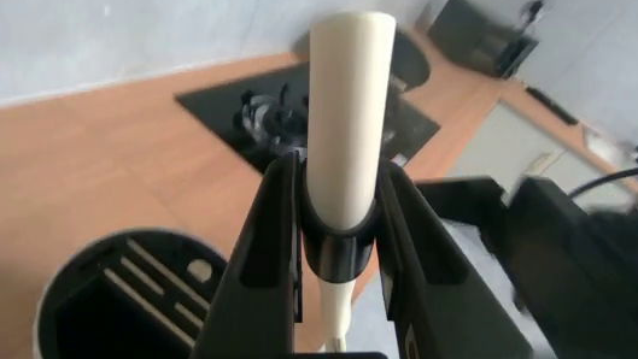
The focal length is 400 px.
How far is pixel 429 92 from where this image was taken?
1336 mm

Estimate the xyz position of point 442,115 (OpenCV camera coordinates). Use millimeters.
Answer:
(389, -205, 1253)

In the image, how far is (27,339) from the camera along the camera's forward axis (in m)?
0.376

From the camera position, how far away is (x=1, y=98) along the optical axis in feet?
1.839

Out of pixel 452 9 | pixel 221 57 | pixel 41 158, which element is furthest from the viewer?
pixel 452 9

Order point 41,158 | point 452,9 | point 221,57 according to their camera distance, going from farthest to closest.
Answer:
point 452,9
point 221,57
point 41,158

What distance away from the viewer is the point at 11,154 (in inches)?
20.05

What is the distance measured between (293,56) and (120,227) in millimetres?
806

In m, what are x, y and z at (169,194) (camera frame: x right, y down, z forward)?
(-0.229, 0.023, 0.591)

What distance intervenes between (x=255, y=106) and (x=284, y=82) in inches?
9.22

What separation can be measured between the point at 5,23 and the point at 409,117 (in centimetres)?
91.5

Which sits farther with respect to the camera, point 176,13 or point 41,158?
point 176,13

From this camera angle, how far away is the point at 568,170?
1.702 m

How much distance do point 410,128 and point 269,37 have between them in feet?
1.476

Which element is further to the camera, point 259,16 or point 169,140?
point 259,16

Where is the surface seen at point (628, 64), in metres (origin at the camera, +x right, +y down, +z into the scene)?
(1.325, -0.492, 1.694)

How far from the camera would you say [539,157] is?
1747 mm

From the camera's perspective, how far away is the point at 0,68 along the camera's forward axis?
533 millimetres

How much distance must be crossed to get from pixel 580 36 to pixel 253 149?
1.712m

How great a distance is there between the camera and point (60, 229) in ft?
1.541

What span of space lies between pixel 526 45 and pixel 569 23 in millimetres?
231

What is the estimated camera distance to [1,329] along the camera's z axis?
1.217 feet

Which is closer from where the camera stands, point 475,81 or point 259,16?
point 259,16
